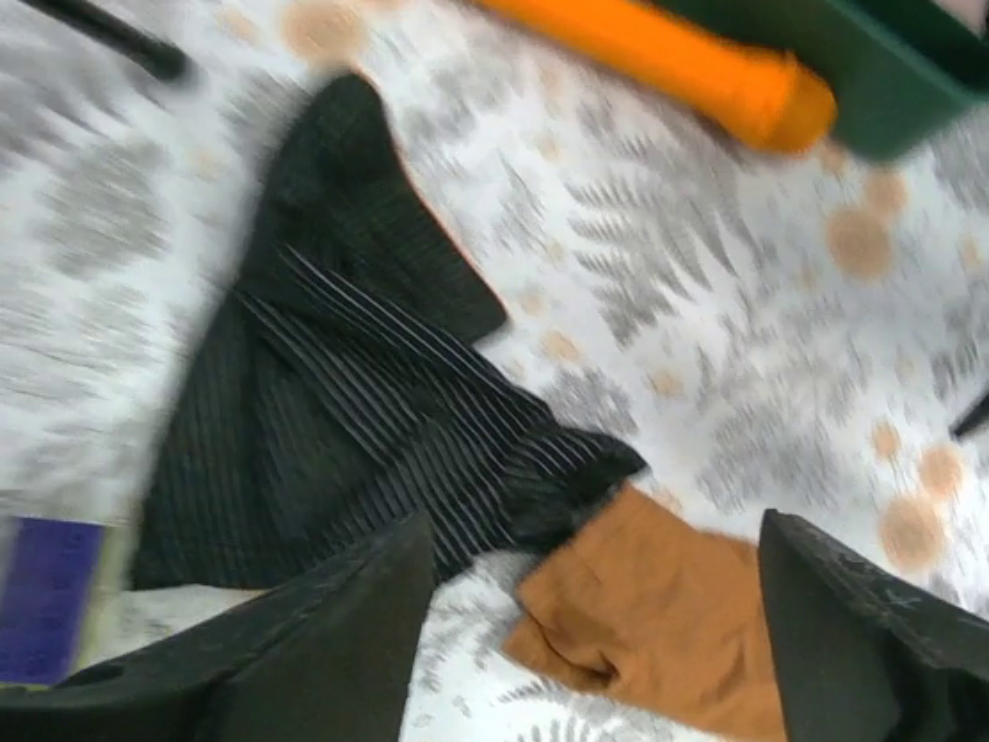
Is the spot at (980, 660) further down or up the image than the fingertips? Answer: The spot at (980, 660) is further down in the image.
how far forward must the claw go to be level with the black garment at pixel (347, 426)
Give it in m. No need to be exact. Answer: The black garment at pixel (347, 426) is 0.14m ahead.
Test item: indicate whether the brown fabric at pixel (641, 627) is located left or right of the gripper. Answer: Pretty sure it's right.
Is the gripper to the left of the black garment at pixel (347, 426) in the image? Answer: No
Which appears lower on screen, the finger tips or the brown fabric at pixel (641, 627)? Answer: In the camera image, the brown fabric at pixel (641, 627) appears lower than the finger tips.
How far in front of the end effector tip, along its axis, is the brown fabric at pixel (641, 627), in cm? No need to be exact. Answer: 7cm more.
